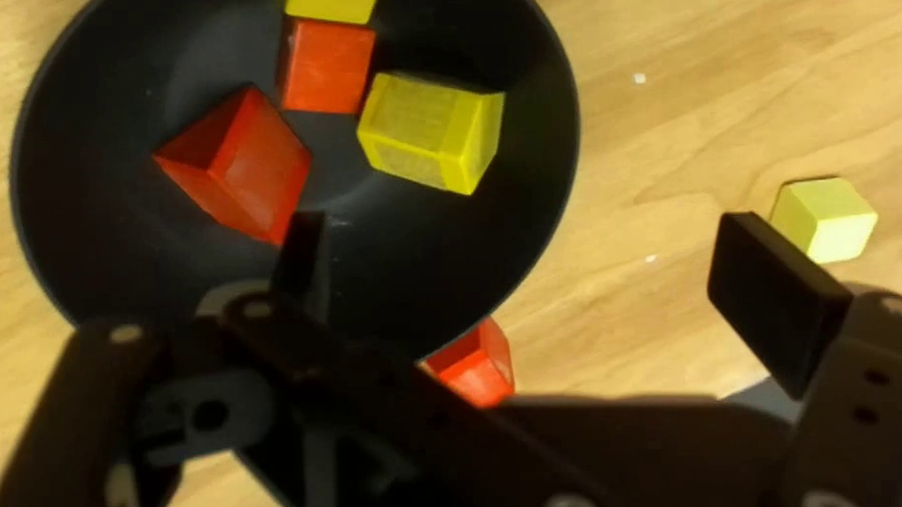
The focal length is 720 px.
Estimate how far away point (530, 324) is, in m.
0.38
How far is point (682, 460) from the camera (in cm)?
8.5
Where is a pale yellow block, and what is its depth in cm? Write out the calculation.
Position in the image: (826, 219)
Endpoints: (786, 183), (864, 249)
Size in pixels = √((864 − 786)² + (249 − 183)²) = 102 px
True size ≈ 5.0 cm
Distance from the camera = focal length × true size / size in pixels = 720 × 5.0 / 102 = 35.3 cm
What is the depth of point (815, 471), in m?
0.07
